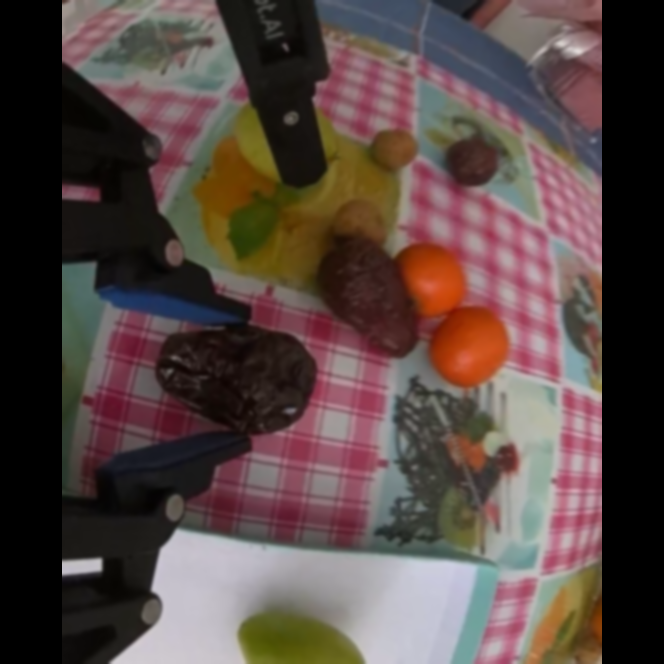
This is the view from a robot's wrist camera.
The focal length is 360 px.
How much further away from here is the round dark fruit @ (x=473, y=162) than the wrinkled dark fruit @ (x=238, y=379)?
9.2 cm
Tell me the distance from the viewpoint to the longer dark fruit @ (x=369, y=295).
13.9 cm
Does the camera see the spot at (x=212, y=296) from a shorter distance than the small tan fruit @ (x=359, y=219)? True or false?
true
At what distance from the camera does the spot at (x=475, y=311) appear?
15.2 cm
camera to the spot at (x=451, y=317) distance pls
15.4 cm
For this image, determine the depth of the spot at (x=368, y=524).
13.9 cm
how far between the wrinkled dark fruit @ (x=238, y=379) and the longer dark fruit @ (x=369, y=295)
6.3 cm
